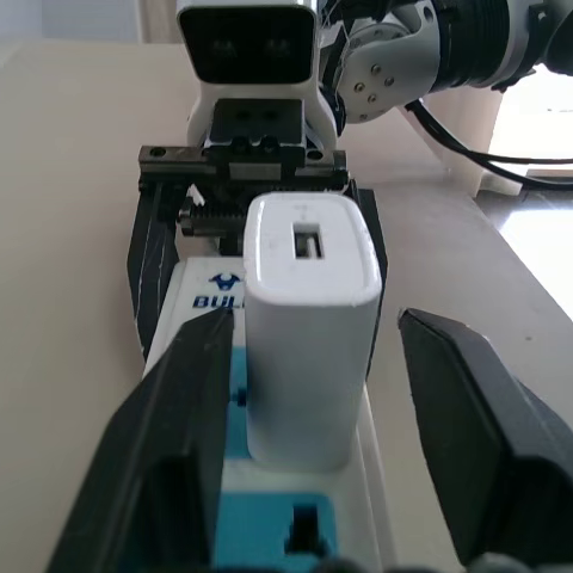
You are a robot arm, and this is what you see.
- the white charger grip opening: 0.02 m.
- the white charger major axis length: 0.06 m.
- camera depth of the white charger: 0.08 m.
